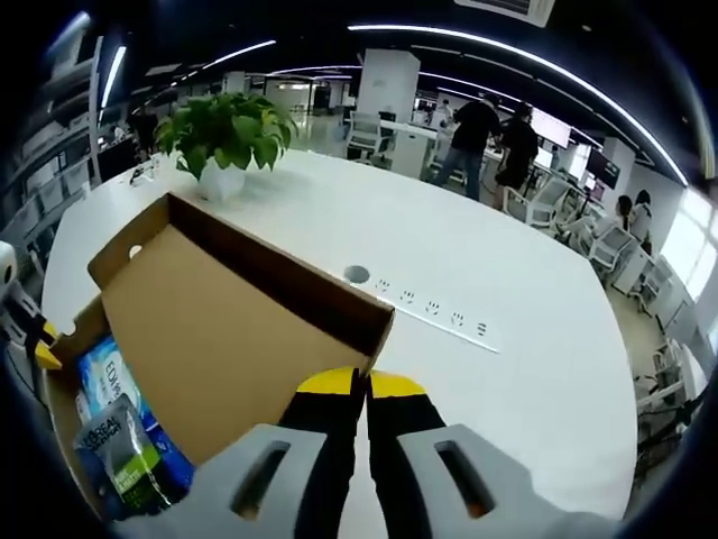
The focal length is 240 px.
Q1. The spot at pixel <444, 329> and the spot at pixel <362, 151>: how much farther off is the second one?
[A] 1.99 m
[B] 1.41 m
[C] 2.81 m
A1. [C]

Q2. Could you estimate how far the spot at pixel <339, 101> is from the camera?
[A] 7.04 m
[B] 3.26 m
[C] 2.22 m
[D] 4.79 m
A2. [D]

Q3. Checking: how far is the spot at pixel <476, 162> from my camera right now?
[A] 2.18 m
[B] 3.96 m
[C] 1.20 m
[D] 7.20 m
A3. [A]

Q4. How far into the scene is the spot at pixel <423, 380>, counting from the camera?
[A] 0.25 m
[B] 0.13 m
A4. [A]

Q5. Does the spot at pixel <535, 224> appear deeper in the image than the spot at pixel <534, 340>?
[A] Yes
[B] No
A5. [A]

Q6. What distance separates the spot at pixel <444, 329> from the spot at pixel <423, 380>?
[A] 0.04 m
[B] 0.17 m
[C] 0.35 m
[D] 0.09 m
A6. [D]

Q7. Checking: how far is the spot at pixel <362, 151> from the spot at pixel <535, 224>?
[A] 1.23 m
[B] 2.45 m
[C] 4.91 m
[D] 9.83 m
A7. [B]

